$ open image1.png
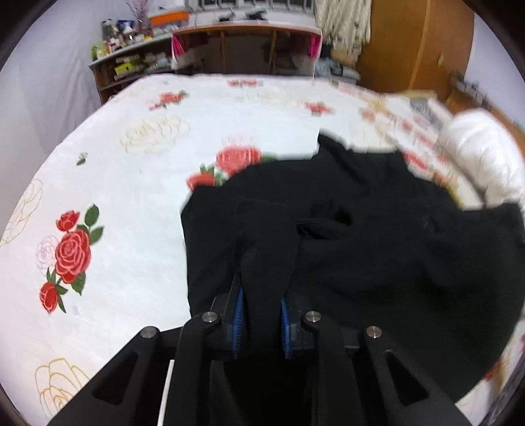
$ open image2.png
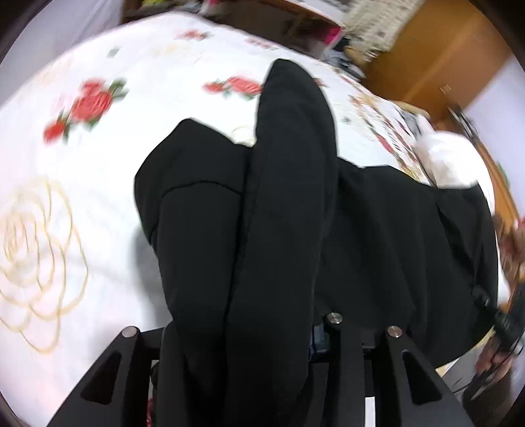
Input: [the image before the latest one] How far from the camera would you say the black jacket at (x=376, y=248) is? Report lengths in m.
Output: 0.159 m
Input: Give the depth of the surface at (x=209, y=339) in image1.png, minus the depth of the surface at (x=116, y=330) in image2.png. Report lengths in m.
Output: -0.077 m
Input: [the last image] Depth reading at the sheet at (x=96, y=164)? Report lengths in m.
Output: 0.202 m
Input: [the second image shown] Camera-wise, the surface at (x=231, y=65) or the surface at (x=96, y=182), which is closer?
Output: the surface at (x=96, y=182)
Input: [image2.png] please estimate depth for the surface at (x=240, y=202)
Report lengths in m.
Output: 0.086 m
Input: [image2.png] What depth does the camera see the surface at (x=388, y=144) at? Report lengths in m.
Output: 0.636 m
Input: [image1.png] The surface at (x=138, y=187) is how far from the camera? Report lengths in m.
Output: 0.294 m
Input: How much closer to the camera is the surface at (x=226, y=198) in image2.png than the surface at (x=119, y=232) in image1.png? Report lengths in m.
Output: 0.154 m
